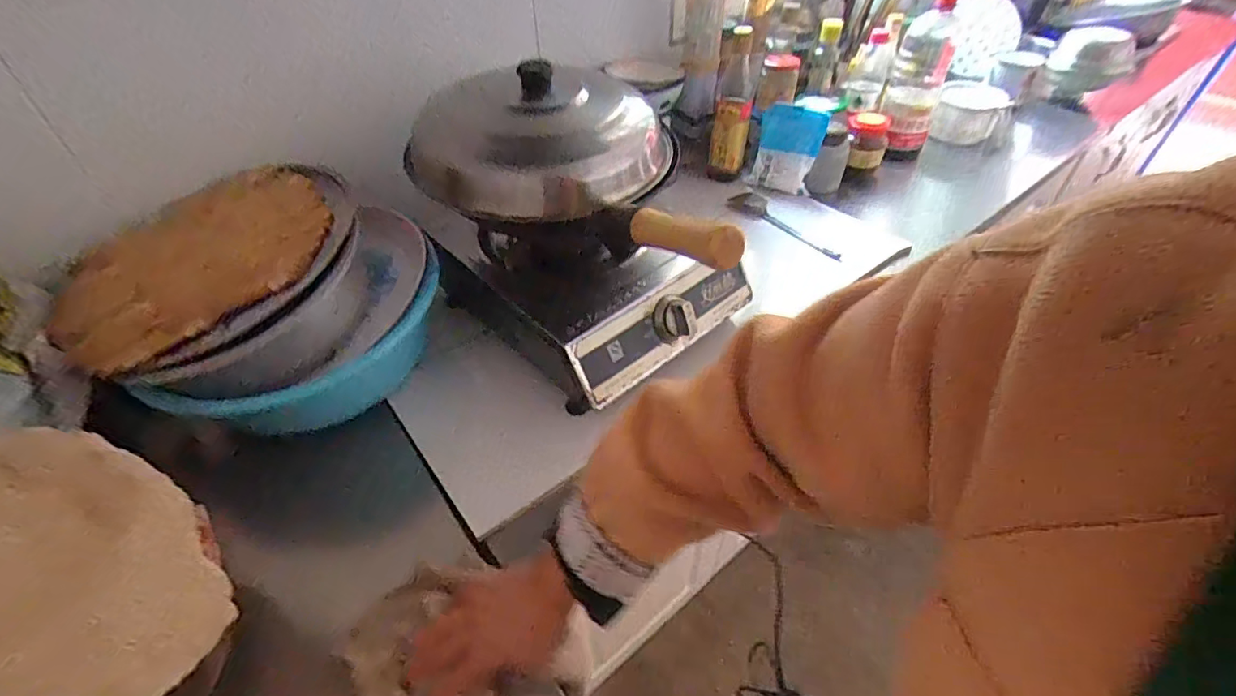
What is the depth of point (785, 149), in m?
0.948
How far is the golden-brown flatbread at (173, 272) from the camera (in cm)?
57.5
